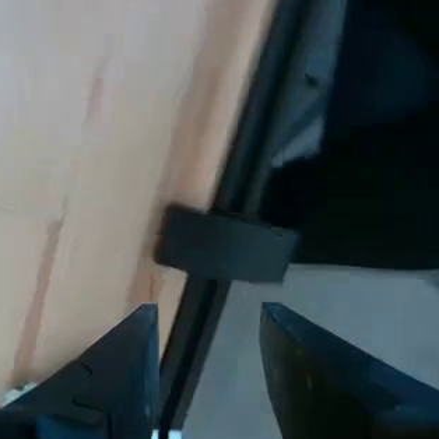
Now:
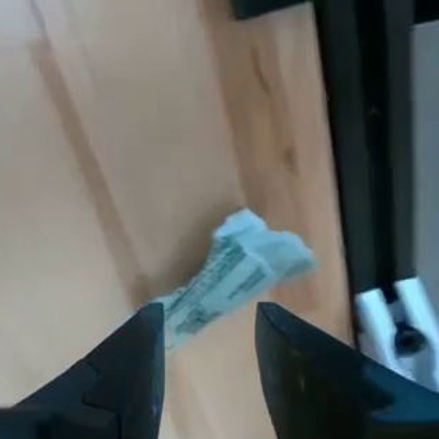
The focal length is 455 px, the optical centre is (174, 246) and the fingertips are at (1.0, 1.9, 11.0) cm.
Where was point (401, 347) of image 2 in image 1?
out of view
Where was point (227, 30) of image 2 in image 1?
[147, 262]
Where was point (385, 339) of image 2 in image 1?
out of view
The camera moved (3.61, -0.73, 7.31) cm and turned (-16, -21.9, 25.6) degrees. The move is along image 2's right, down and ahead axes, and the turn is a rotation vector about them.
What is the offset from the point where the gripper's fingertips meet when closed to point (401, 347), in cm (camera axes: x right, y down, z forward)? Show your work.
Same point in image 1: out of view, so can't triangulate
Depth ≈ 13.3 cm
Right of the camera = (x − centre x) × depth ÷ focal length = (401 − 174) × 13.3 ÷ 455 = 6.6 cm
Down from the camera = (y − centre y) × depth ÷ focal length = (347 − 246) × 13.3 ÷ 455 = 3.0 cm
From the fingertips = (right, down, depth) − fingertips = (6.6, 3.0, 13.3) − (1.0, 1.9, 11.0) = (5.6, 1.1, 2.3) cm
If I closed now, would that point be between the fingertips? no
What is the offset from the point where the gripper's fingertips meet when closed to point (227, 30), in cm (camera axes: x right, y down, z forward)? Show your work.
Same point in image 1: (147, 262)
Lens distortion: small
Without the rotation = (147, 262) rotated by (16, 21.9, -25.6) degrees = (303, 103)
Shift in x = 303 − 227 = 76 px
Pixels from centre = 303 − 174 = 129 px
Depth = (focal length × move right − pixels from centre × move ahead) ÷ shift = (455 × 3.61 − 129 × 7.31) ÷ 76 = (1642.55 − 942.99) ÷ 76 = 699.56 ÷ 76 = 9.2 cm
Right of the camera = (x − centre x) × depth ÷ focal length = (227 − 174) × 9.2 ÷ 455 = 1.1 cm
Down from the camera = (y − centre y) × depth ÷ focal length = (30 − 246) × 9.2 ÷ 455 = -4.4 cm
From the fingertips = (right, down, depth) − fingertips = (1.1, -4.4, 9.2) − (1.0, 1.9, 11.0) = (0.1, -6.3, -1.8) cm
If I closed now, would that point be between the fingertips? no
